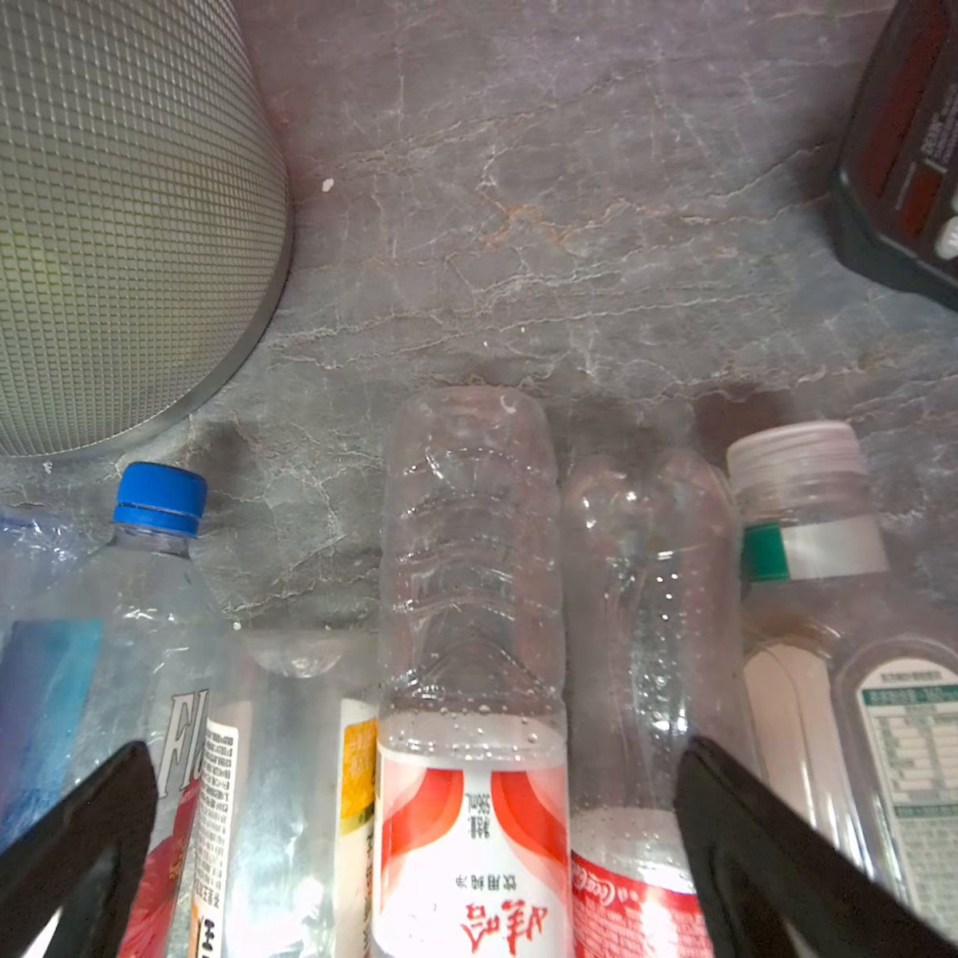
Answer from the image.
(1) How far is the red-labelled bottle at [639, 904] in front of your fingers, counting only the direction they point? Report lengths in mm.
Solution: 21 millimeters.
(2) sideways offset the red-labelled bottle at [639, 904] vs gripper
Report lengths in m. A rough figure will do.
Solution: 0.06 meters right.
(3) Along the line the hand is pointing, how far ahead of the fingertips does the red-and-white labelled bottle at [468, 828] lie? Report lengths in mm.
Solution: 30 millimeters.
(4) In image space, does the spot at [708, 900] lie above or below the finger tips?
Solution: Below.
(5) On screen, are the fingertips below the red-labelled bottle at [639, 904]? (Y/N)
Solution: N.
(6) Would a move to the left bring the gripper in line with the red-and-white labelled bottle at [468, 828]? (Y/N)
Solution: N.
